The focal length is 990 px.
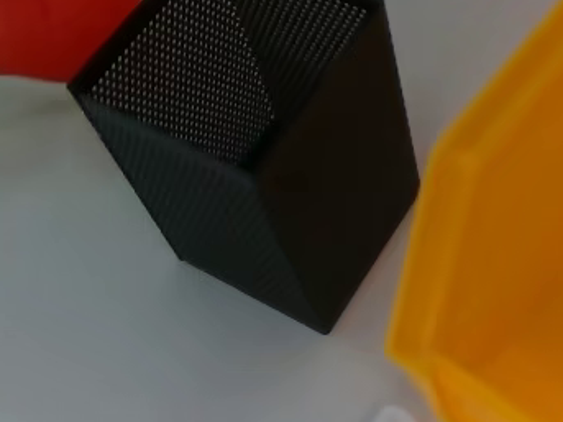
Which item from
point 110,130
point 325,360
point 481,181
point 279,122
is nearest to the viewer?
point 481,181

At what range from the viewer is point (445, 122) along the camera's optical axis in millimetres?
399

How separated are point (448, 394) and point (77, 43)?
23.0 centimetres

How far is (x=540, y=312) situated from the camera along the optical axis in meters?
0.342

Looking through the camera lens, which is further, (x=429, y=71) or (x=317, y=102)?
(x=429, y=71)

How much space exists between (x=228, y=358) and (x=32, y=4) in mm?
171

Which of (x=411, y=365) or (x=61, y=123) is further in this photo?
(x=61, y=123)

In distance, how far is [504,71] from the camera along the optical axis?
0.256 meters

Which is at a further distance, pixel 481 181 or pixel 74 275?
pixel 74 275

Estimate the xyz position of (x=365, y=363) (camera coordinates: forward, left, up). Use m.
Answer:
(0.351, -0.030, -0.054)

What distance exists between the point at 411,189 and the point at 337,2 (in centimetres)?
9.2

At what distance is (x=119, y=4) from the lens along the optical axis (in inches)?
16.87

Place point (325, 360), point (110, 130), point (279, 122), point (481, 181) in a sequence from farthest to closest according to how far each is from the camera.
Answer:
point (279, 122), point (325, 360), point (110, 130), point (481, 181)

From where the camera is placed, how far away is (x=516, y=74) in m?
0.256

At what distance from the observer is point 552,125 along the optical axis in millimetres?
272

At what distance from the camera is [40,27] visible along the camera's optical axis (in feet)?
1.375

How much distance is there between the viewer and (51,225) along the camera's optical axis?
414 millimetres

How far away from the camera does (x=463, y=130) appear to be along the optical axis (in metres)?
0.249

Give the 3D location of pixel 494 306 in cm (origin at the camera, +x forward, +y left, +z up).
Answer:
(30.8, -6.7, -3.0)

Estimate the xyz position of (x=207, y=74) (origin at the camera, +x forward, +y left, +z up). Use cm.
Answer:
(35.4, 2.6, 4.9)

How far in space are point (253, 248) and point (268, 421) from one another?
0.215 ft

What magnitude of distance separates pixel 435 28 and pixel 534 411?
17.7 cm

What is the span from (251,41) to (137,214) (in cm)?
9.2
